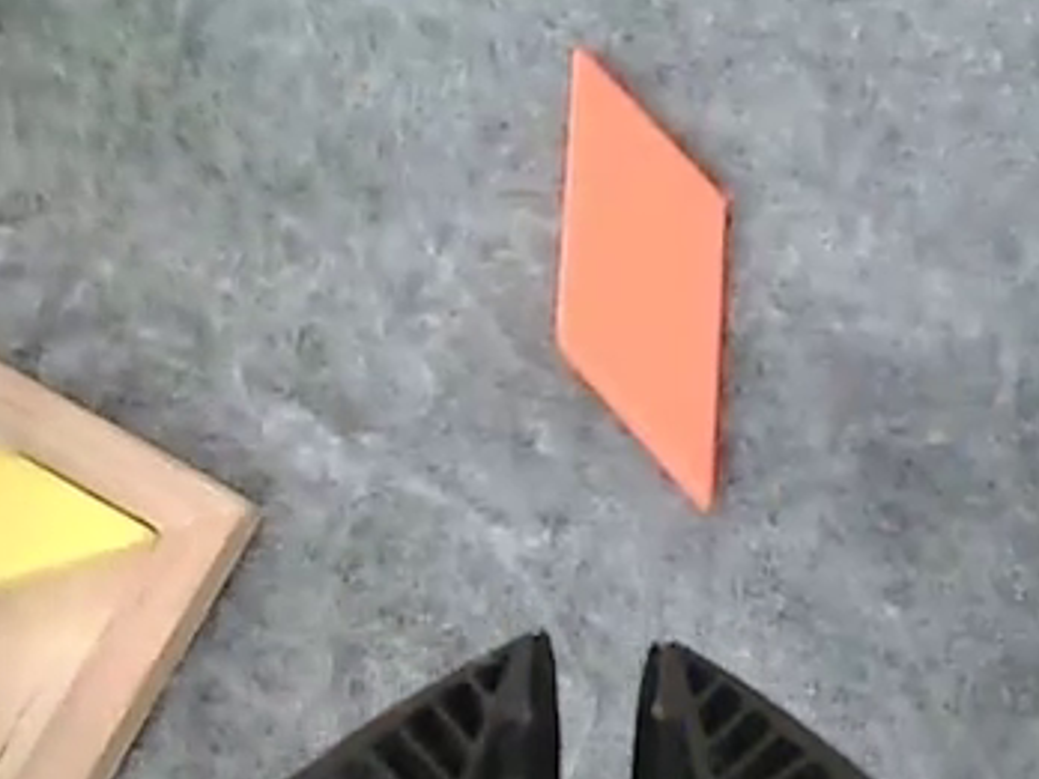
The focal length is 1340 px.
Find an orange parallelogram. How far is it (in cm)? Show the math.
Pixel: (643, 317)
Edge pixels: (556, 274), (726, 283)
Size in pixels = sqrt((726 - 556)**2 + (283 - 274)**2) = 170 px
Real size ~ 2.6 cm
Depth = focal length * real size / size in pixels = 1340 * 2.6 / 170 = 20.5 cm
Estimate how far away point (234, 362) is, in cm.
21.5
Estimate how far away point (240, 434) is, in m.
0.213
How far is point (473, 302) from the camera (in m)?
0.215
